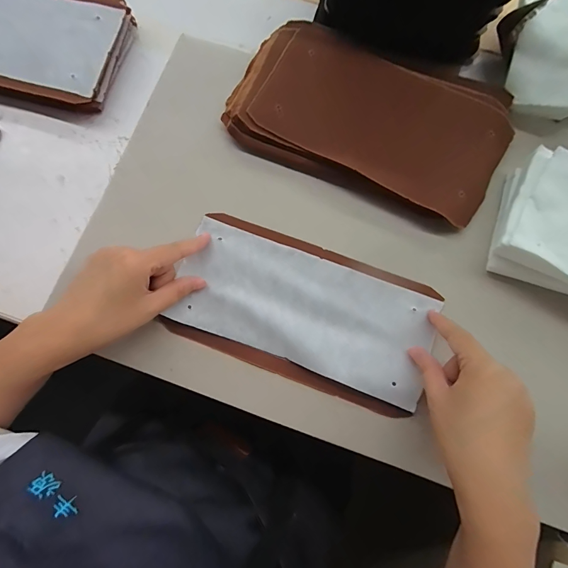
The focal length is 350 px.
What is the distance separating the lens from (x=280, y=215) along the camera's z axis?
397 mm

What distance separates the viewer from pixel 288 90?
14.30 inches

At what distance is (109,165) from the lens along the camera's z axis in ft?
1.239

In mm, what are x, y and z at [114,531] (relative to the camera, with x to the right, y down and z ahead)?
(-121, 177, 252)

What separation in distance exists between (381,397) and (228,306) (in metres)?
0.164

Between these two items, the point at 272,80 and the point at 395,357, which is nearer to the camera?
the point at 395,357

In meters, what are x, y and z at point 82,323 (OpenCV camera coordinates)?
(-0.157, 0.031, 0.275)

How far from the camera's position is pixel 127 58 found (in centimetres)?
40.3

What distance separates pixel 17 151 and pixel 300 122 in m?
0.310

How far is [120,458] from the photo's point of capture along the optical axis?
364 mm

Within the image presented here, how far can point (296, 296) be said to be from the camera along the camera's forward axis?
341mm

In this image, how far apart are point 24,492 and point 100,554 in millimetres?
68

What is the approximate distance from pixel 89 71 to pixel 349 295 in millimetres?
356

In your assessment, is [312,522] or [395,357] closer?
[395,357]

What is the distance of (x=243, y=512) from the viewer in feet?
1.157

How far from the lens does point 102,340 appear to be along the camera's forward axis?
0.289m

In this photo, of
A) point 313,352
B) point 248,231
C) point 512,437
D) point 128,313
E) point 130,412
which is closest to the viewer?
point 512,437

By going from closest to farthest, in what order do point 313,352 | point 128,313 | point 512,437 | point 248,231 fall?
point 512,437
point 128,313
point 313,352
point 248,231

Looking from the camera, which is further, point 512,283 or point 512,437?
point 512,283

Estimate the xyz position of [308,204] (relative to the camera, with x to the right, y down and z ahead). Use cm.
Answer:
(2.7, -8.7, 38.6)

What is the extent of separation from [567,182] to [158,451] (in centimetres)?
48.7

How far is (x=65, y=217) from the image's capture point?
14.34 inches

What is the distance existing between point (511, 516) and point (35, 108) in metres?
0.572
